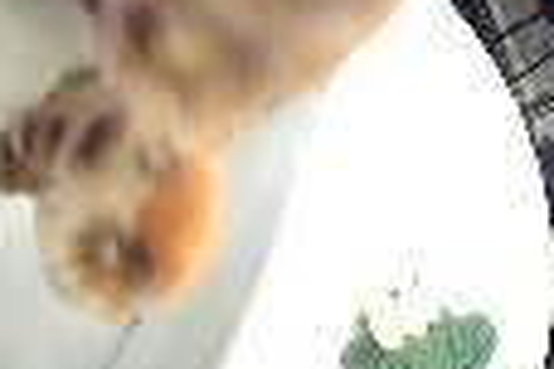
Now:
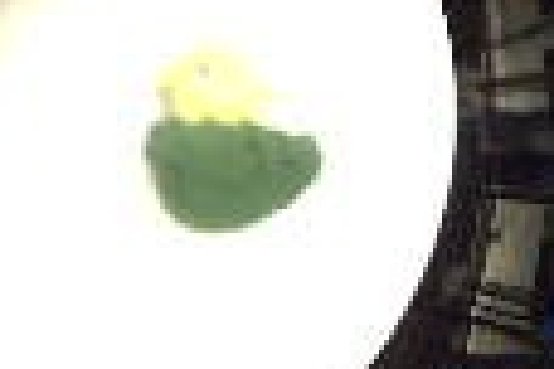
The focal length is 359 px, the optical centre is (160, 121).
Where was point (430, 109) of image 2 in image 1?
[530, 210]
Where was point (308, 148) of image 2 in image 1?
[484, 330]
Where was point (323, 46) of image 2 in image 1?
[451, 202]
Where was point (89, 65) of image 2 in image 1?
[277, 314]
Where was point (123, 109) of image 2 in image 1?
[315, 344]
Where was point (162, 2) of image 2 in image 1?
[324, 221]
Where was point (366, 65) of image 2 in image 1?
[483, 201]
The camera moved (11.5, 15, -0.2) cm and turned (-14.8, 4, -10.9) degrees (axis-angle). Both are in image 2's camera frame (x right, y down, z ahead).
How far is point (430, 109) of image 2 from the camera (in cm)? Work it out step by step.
Match in image 1: (530, 210)
Lens distortion: too large to triangulate
Depth ≈ 45.3 cm
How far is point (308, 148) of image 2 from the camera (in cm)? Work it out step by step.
Match in image 1: (484, 330)
Lens distortion: too large to triangulate
Depth ≈ 26.8 cm
